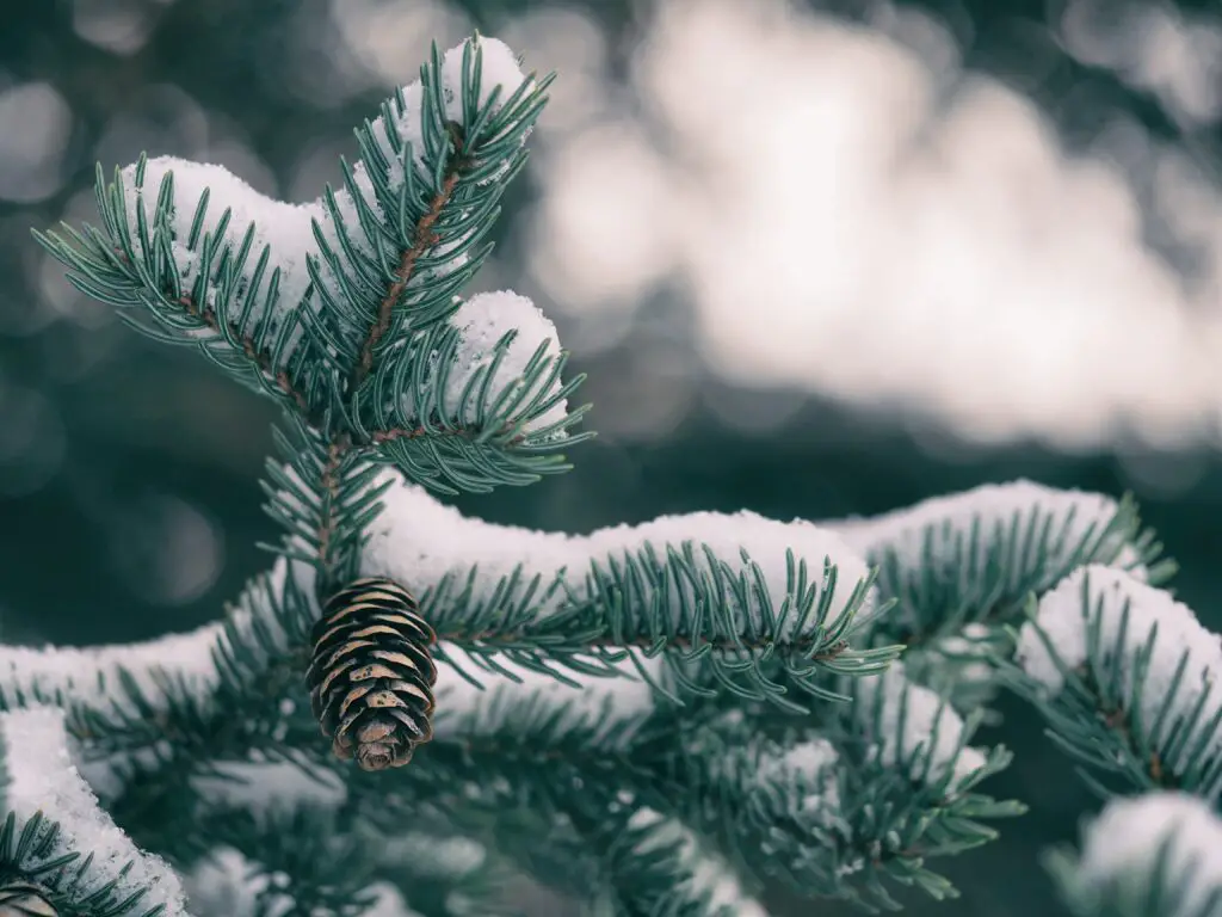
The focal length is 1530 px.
By real-world size, the winner out of the pine cone located at (371, 672) and the evergreen branch located at (637, 597) is the evergreen branch.
The distance separating the evergreen branch located at (637, 597) and the brown twig located at (402, 277) is roughly 9 centimeters.
The physical width of the evergreen branch located at (637, 597) comes out to 3 centimeters.
The width across the pine cone located at (371, 672) works out to 3 centimeters.
